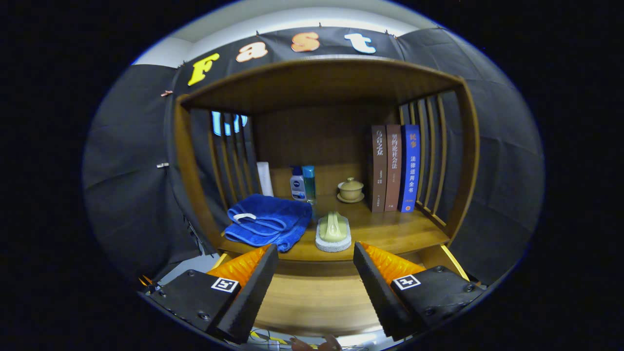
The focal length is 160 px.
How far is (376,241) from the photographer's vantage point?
29.7 centimetres

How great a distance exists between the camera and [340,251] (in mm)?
282

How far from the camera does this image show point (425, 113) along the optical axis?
32.5 cm

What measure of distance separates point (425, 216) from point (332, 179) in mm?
350

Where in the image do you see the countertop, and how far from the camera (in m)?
[390, 229], 0.331 m

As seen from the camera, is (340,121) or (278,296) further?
(340,121)

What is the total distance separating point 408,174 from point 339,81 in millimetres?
301

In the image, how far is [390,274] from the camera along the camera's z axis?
0.261 ft

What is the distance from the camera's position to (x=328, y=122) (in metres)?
0.513

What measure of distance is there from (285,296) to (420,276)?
0.342 m

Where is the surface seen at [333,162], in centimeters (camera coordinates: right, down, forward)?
(6.3, -8.1, 55.5)

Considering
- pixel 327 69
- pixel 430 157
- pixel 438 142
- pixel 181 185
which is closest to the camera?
pixel 327 69

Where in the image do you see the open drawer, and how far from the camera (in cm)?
(317, 297), 26.4 cm

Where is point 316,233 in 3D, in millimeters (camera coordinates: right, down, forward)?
(1, 137, 356)

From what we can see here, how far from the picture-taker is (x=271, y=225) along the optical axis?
32.0 cm

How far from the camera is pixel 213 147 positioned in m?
0.309

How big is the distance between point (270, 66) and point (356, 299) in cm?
51.7

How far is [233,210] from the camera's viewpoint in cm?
33.6

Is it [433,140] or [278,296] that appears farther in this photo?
[433,140]
